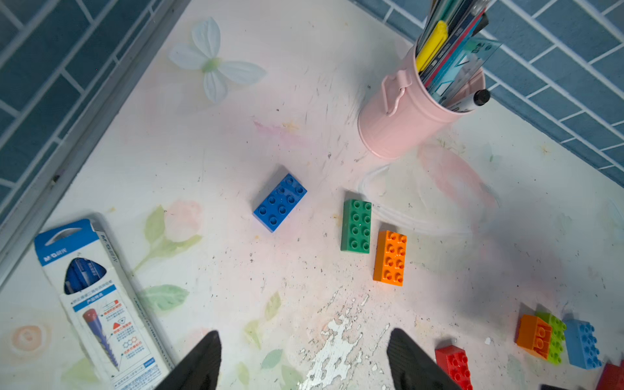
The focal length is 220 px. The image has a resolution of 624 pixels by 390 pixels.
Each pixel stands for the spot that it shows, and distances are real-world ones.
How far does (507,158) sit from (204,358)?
55.7 cm

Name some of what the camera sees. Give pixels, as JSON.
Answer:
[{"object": "light blue brick", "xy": [582, 345]}]

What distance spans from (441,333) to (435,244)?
11.8 cm

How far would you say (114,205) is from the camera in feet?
0.808

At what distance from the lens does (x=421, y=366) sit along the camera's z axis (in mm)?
70

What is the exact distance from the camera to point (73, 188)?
0.241 m

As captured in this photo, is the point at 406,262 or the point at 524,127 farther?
the point at 524,127

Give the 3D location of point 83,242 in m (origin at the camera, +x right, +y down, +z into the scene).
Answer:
(-0.226, 0.032, 0.223)

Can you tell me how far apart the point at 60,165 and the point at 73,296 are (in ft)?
0.448

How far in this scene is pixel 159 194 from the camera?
259mm

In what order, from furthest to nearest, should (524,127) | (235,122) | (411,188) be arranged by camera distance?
(524,127), (411,188), (235,122)

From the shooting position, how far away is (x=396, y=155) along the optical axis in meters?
0.329

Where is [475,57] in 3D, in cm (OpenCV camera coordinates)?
(16.6, -13.7, 21.2)

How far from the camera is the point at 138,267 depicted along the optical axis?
0.785ft

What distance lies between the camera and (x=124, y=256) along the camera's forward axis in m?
0.238

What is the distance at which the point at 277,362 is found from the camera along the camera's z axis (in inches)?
10.04

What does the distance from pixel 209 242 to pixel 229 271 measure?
0.040 metres

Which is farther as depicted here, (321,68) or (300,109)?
(321,68)
